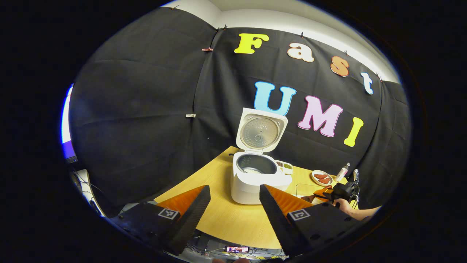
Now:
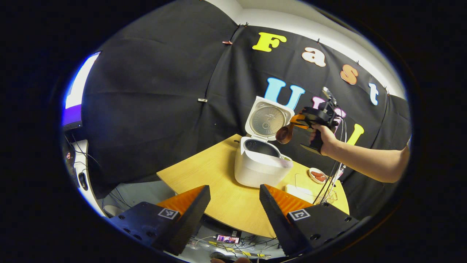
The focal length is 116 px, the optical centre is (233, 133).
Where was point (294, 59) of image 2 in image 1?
[280, 58]
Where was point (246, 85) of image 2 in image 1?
[233, 93]
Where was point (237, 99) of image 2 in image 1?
[227, 110]
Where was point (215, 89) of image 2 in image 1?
[202, 101]
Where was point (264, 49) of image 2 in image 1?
[247, 51]
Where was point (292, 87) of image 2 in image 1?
[282, 88]
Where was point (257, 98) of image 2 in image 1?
[244, 110]
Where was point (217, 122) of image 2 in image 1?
[210, 136]
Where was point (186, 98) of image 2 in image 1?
[173, 116]
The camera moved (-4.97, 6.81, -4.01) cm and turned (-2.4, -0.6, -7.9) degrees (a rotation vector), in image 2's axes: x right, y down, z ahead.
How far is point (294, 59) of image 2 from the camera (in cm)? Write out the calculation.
Same point in image 1: (280, 58)
Lens distortion: too large to triangulate
Estimated depth: about 72.2 cm
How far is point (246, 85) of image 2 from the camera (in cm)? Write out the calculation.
Same point in image 1: (233, 93)
Lens distortion: too large to triangulate
Estimated depth: about 93.7 cm
